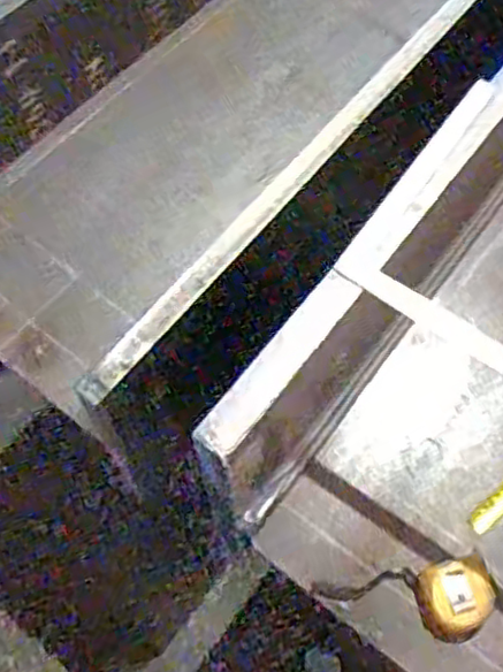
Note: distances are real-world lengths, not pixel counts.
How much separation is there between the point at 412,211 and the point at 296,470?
0.298 meters

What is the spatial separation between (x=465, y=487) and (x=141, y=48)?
0.660 metres

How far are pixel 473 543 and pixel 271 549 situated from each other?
0.661 feet

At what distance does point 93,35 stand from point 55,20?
73 mm

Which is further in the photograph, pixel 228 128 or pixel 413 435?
pixel 228 128

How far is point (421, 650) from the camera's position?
0.725 m

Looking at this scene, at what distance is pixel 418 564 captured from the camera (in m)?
0.751

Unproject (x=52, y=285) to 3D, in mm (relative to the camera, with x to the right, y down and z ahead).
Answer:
(-226, -60, 886)

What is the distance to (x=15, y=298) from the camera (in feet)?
2.888

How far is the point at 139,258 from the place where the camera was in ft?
2.987

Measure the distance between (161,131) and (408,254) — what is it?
0.371 metres

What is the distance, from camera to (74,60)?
2.892 feet

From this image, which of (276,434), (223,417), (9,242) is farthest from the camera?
(9,242)

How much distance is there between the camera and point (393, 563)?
75.1 cm

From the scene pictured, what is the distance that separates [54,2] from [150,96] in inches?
9.18

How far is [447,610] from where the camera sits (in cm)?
69.9

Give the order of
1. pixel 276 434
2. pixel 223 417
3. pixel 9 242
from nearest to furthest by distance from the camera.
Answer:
pixel 223 417
pixel 276 434
pixel 9 242

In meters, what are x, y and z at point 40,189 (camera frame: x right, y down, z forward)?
(-0.253, -0.180, 0.923)

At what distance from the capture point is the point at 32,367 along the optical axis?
2.872ft

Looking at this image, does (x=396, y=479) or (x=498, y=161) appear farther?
(x=498, y=161)

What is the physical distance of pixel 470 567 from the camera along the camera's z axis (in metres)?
0.725

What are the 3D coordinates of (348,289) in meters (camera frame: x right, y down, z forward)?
(0.079, -0.038, 0.601)

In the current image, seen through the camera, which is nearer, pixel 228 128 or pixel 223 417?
pixel 223 417
